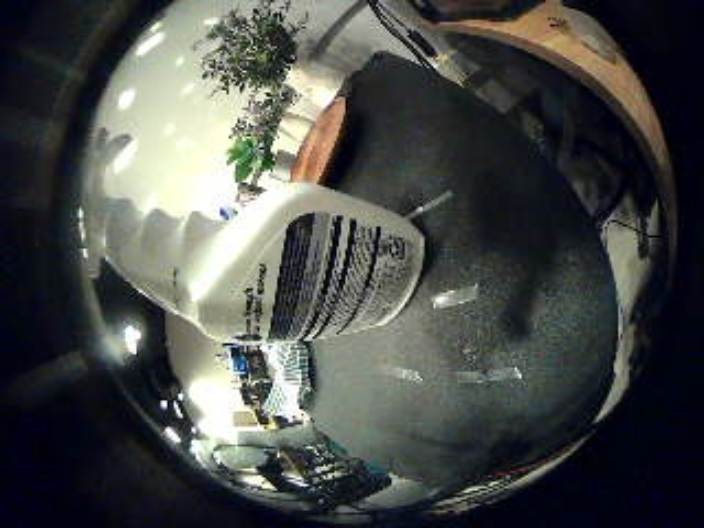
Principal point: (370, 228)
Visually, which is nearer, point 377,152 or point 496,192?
point 496,192

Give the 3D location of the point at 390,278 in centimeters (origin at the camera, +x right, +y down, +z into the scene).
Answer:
(1.0, 3.6, 10.7)

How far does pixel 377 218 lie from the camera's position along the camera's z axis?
0.101 m

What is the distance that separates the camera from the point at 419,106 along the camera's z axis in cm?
17.4

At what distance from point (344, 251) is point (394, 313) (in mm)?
85

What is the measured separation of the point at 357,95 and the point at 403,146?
0.267 meters

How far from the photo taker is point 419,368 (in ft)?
0.357

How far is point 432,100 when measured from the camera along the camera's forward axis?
6.32 inches

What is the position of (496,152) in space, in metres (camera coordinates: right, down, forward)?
(0.093, -0.055, 0.103)

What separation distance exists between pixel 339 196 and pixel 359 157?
0.183m

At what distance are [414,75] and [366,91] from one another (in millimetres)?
147

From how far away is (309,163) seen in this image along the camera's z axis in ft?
1.058

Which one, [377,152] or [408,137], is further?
[377,152]

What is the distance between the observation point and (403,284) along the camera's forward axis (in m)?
0.118

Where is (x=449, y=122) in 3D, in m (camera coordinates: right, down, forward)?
(0.073, -0.101, 0.139)

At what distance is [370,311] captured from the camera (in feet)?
0.353

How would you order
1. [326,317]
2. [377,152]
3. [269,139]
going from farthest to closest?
[269,139]
[377,152]
[326,317]

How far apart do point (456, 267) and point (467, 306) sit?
0.030 meters

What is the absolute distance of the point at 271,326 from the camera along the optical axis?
0.066m

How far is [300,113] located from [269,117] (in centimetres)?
10.0

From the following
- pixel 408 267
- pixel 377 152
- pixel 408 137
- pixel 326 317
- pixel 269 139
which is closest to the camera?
pixel 326 317

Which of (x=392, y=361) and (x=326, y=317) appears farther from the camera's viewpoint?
(x=392, y=361)

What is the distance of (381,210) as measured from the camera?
0.111 m
